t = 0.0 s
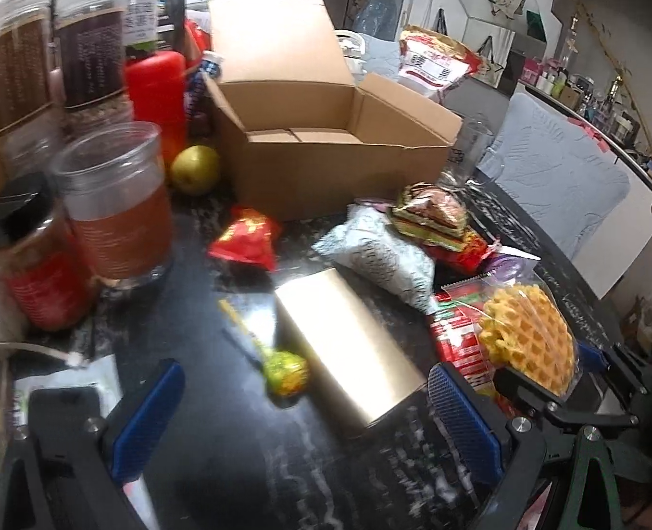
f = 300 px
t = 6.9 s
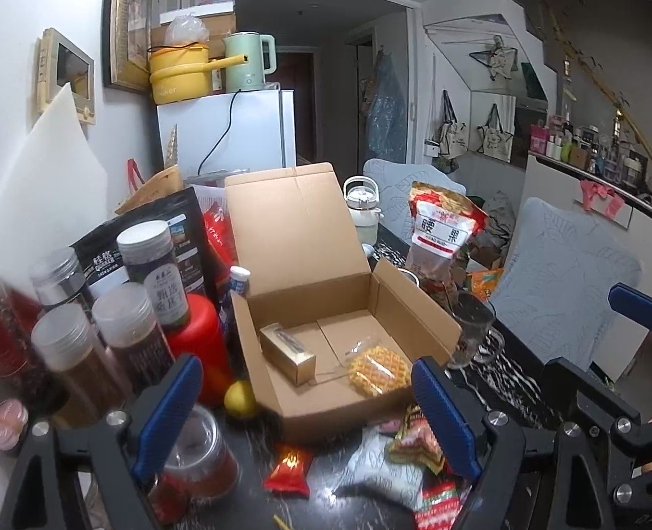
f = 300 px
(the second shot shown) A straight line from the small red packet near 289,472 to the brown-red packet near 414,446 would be 5.7 inches long.
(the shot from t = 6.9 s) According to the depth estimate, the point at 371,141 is 86.8 inches from the camera.
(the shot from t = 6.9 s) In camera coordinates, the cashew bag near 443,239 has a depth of 21.4 inches.
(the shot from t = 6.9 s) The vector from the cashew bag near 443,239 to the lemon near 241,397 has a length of 17.7 inches.
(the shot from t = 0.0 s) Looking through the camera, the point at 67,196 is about 5.1 inches away.
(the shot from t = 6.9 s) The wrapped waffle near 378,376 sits 15.9 inches from the camera.
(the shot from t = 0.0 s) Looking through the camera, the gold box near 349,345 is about 6.4 inches away.
